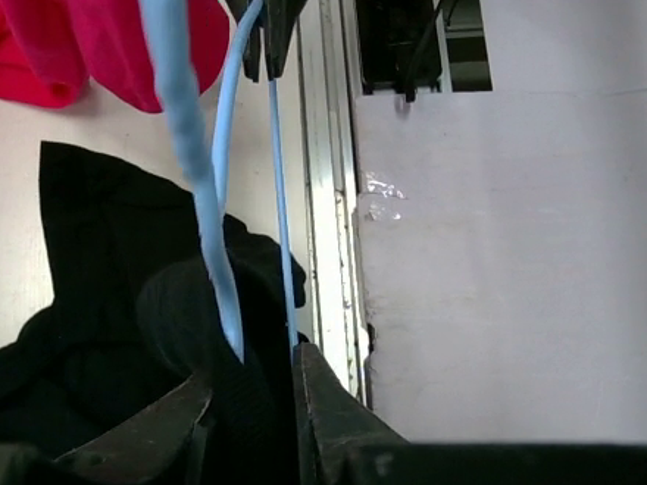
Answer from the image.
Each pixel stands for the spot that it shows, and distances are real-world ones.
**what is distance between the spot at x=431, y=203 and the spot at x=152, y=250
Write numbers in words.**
Twenty-four centimetres.

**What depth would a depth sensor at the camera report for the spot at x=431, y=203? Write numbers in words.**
Fifty centimetres.

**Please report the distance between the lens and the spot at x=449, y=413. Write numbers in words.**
Forty-five centimetres.

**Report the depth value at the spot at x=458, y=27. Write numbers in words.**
Fifty-five centimetres.

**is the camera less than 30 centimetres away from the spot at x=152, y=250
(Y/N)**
N.

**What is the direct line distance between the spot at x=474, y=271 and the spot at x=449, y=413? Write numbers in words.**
Twelve centimetres.

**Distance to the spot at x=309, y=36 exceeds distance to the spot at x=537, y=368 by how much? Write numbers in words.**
Eight centimetres.

